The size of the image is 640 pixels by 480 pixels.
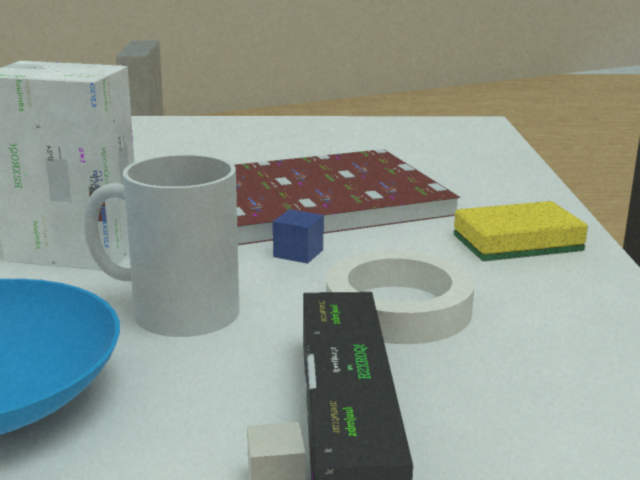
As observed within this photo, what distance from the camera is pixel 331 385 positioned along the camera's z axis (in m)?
0.474

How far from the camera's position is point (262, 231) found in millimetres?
763

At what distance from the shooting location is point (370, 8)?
4442mm

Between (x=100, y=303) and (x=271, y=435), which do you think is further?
(x=100, y=303)

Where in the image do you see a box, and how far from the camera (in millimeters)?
(351,392), 468 millimeters

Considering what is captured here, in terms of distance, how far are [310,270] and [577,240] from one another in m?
0.231

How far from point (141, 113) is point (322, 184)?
6.867 feet

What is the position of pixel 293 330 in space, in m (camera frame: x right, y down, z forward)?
(-0.019, 0.063, 0.616)

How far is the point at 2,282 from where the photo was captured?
1.957ft

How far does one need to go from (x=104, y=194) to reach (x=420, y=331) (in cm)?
23.9

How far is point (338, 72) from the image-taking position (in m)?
4.482

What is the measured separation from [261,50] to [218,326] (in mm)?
3766

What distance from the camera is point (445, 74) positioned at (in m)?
4.794

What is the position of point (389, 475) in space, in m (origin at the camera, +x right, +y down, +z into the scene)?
(0.033, 0.111, 0.412)

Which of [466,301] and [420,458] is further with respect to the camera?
[466,301]

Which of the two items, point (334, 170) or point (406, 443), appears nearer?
point (406, 443)

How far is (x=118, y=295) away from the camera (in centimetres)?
66.5

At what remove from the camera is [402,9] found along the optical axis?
14.862 feet
